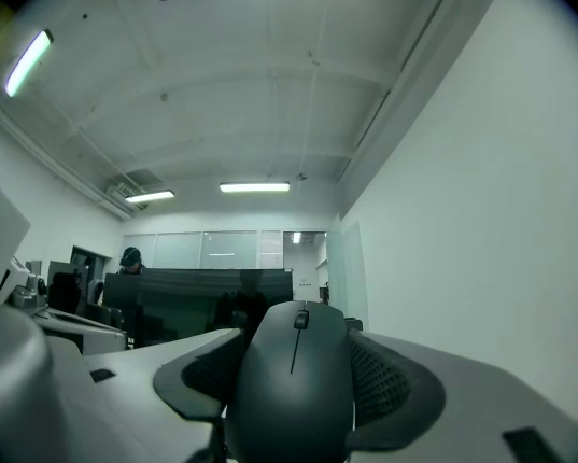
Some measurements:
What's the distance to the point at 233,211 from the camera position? 378cm.
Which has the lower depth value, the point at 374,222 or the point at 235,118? The point at 374,222.
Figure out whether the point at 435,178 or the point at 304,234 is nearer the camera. The point at 435,178.
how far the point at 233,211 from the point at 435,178 372cm.
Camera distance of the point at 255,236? 361cm.
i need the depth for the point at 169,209 373cm.
